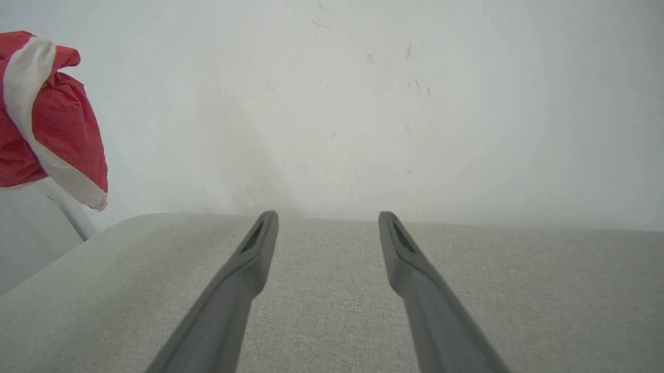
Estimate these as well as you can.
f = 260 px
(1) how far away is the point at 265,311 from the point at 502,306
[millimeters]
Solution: 250 mm
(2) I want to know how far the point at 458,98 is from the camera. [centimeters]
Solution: 43.4 cm
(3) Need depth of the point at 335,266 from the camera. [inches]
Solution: 13.3 in
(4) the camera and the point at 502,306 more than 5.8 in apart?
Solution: yes
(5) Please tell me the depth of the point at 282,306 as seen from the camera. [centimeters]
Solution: 28.3 cm
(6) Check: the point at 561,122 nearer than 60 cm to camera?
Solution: yes
